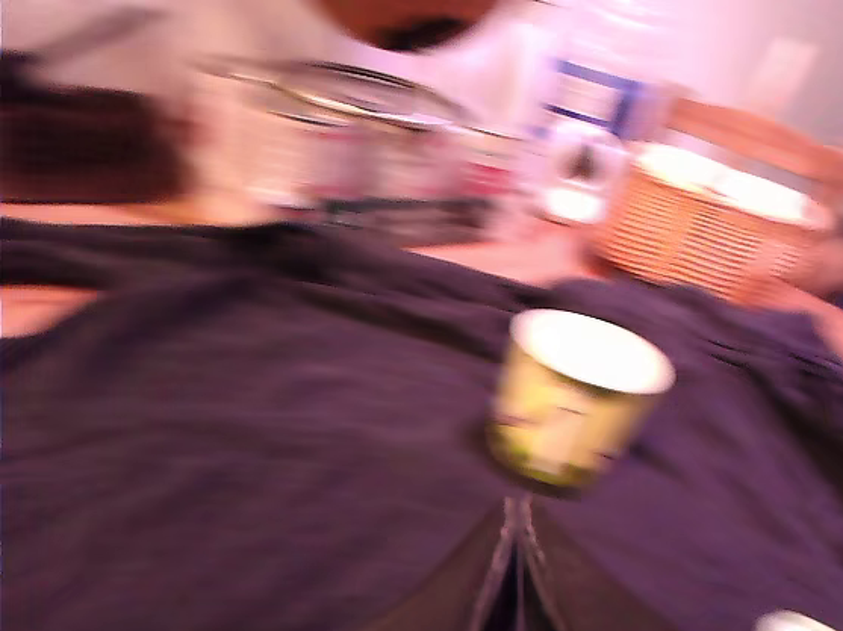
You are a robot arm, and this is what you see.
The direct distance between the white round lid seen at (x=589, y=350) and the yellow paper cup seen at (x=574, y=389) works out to 0.056 metres.
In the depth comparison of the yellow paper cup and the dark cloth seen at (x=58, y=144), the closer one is the yellow paper cup.
